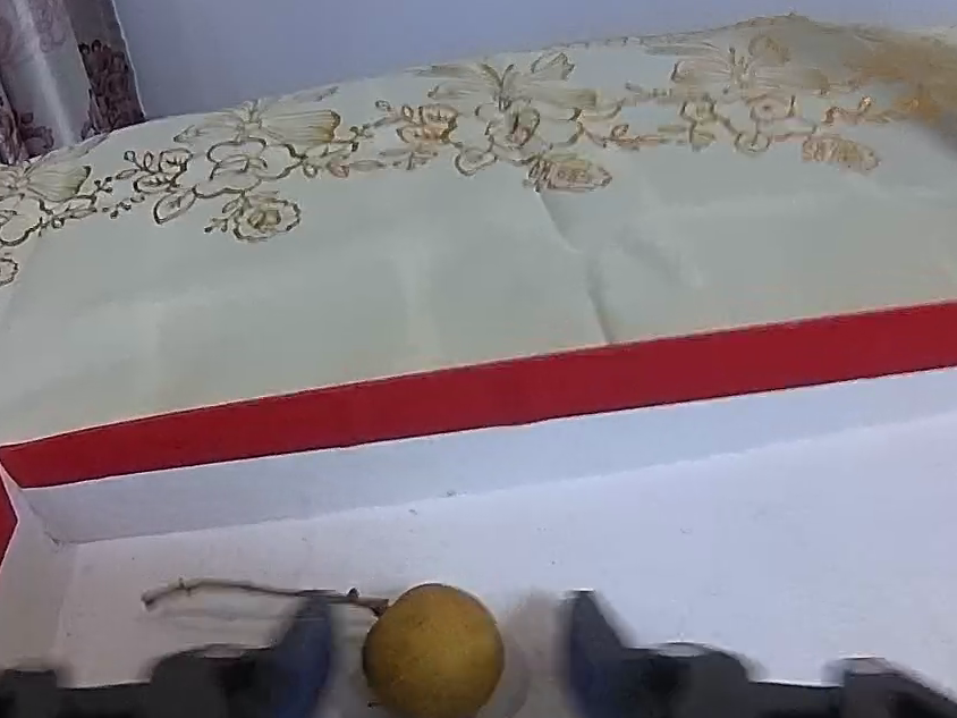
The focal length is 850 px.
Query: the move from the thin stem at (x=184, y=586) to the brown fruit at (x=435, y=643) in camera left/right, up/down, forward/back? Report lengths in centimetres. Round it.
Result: 6 right, then 0 down, then 4 back
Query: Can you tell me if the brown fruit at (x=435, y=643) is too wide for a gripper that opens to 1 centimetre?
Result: yes
